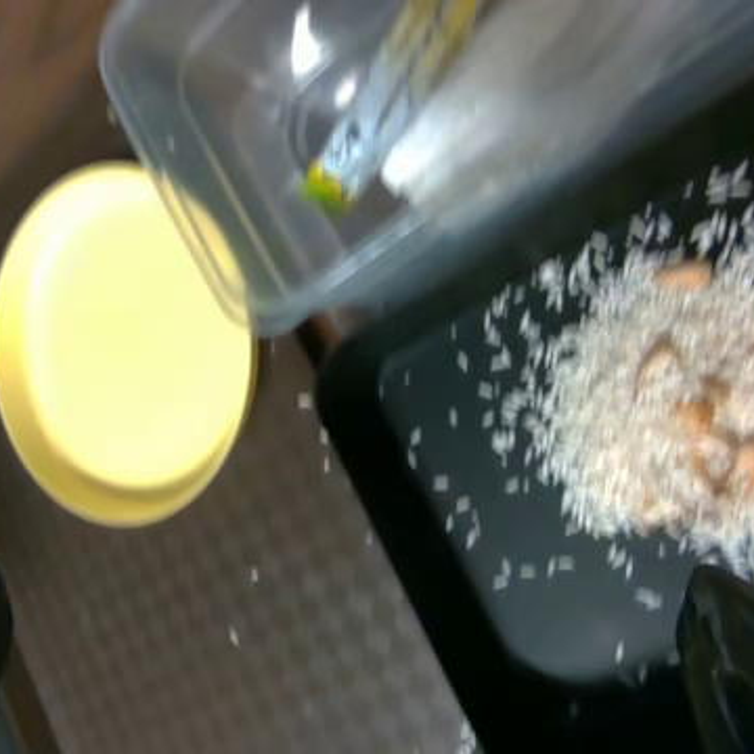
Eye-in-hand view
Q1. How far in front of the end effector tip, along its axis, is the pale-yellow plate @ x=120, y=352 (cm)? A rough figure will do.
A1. ~27 centimetres.

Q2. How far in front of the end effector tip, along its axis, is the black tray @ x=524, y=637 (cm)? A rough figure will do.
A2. ~14 centimetres.

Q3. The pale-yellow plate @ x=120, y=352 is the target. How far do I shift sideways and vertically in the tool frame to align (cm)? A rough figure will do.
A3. 12 centimetres left; 7 centimetres down.

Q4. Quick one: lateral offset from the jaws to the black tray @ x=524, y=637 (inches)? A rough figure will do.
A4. 3 inches right.

